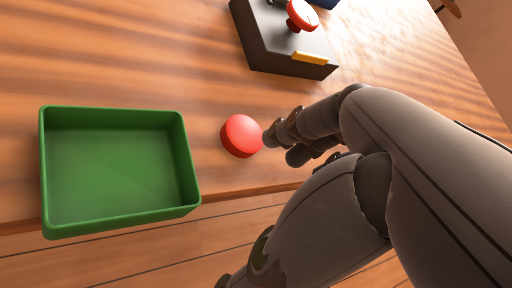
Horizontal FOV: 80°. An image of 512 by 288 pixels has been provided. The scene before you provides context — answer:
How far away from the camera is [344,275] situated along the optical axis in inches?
3.67

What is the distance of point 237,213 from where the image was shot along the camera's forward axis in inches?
48.62

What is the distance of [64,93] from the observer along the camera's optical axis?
0.32 metres

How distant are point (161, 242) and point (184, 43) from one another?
77.9 cm

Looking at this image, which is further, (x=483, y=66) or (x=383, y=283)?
(x=483, y=66)

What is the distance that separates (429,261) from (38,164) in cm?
32.1

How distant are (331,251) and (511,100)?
4730 mm

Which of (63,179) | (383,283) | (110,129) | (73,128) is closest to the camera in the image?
(63,179)

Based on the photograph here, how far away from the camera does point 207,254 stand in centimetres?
109.2

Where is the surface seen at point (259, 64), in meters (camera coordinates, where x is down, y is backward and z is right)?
(-0.130, -0.496, 0.006)

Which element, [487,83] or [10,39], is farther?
[487,83]

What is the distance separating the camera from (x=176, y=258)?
1.03m

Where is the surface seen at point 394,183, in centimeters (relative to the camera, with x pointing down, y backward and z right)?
(1.0, -7.5, 3.4)

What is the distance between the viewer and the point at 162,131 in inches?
14.15

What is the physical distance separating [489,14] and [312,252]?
16.424 ft

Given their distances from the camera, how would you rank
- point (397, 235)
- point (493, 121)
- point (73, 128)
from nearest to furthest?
point (397, 235) < point (73, 128) < point (493, 121)

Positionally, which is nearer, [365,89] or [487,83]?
[365,89]

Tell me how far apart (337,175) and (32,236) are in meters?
1.03

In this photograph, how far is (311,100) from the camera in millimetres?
564

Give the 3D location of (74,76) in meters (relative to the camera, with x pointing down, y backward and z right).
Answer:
(-0.075, -0.336, -0.201)

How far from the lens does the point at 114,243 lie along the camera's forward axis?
947 millimetres

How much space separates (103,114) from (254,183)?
0.20 metres

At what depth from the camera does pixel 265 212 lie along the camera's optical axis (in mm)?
1313
